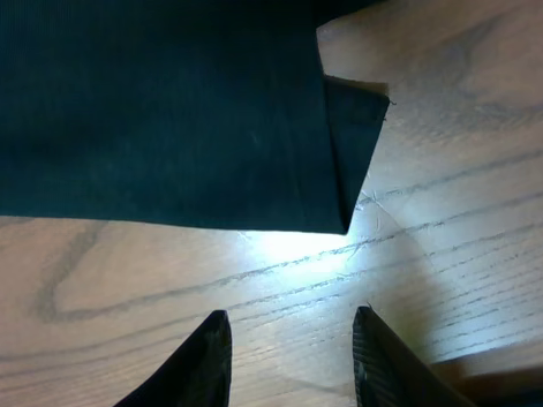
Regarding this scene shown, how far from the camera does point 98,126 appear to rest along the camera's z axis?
15.7 centimetres

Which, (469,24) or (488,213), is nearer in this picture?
(469,24)

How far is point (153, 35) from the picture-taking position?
138mm

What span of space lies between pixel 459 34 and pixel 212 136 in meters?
0.10

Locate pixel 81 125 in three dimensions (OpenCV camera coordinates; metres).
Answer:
(-0.078, -0.032, 0.157)

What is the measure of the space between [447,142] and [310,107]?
0.06 meters

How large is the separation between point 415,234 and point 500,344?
0.290 feet

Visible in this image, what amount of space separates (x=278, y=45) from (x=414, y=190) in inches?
3.21

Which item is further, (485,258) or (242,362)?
(242,362)

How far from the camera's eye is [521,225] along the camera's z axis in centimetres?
15.9

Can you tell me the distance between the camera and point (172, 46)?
0.14 meters

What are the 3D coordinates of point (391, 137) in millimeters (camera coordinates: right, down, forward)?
(48, -26, 147)

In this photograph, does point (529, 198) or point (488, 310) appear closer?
point (529, 198)

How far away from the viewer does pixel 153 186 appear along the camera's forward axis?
168 mm

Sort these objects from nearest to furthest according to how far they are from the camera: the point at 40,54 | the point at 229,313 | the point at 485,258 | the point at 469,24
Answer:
the point at 469,24 < the point at 40,54 < the point at 485,258 < the point at 229,313

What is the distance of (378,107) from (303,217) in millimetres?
57

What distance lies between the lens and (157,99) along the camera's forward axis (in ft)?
0.49

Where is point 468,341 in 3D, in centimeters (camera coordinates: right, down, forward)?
(10.7, 7.5, 19.6)

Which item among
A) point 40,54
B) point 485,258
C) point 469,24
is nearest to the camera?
point 469,24

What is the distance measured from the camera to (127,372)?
0.798 feet

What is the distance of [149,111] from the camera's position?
15.2cm

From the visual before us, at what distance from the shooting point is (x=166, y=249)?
0.621 feet

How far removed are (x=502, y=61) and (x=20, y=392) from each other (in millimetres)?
345
